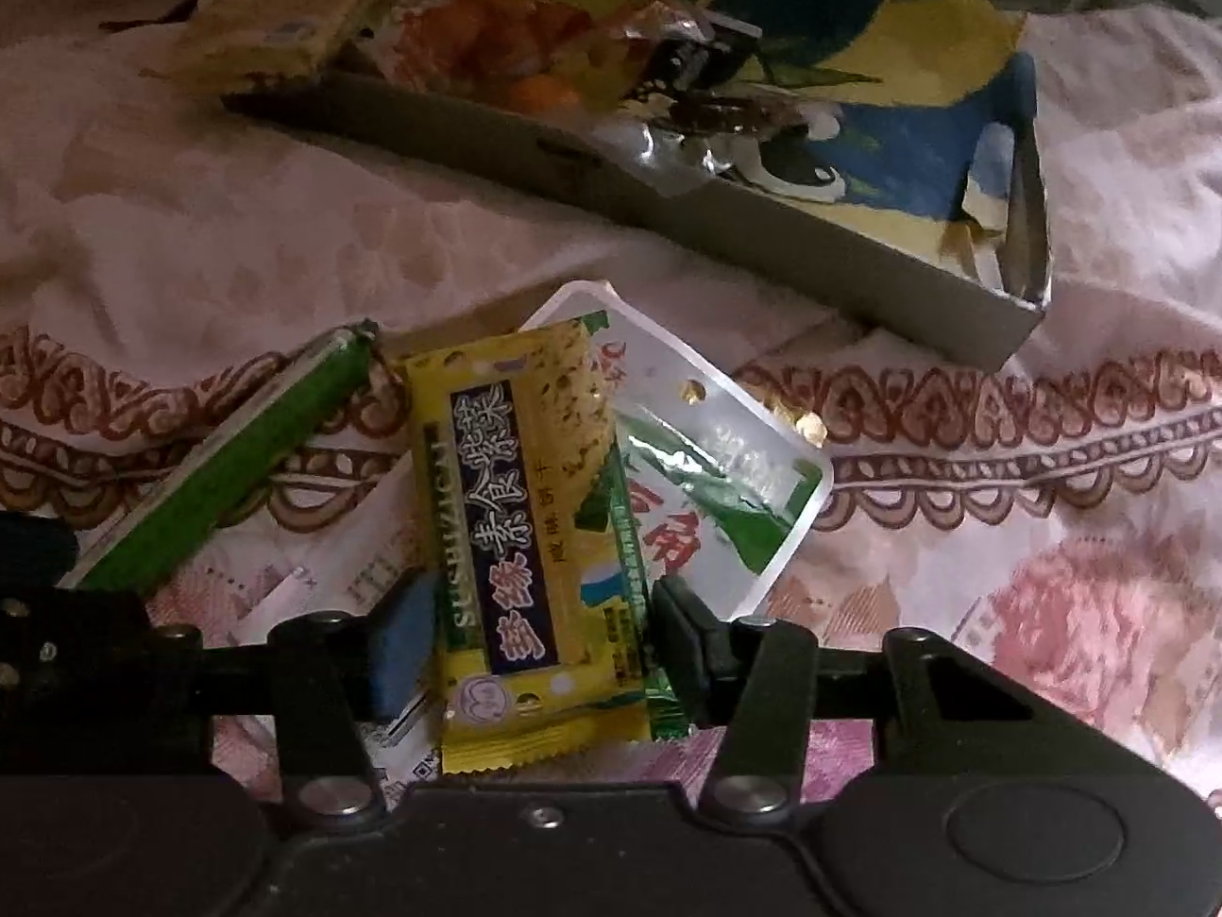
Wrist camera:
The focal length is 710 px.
Do you know how wide the yellow packet at pixel <517, 463> is?
Answer: 41 millimeters
how far away is the yellow packet at pixel <517, 463> from the camera in this shot
Answer: 151 millimeters
